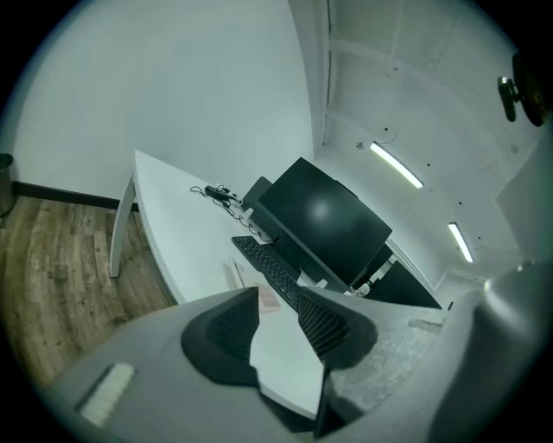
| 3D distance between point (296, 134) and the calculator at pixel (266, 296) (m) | 2.228 |
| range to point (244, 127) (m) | 1.154 |
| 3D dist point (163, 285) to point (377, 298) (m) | 1.073 |
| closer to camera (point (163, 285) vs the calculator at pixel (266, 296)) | point (163, 285) |
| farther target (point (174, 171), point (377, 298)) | point (377, 298) |
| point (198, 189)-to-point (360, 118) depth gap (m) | 1.266 |
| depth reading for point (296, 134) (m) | 1.835 |
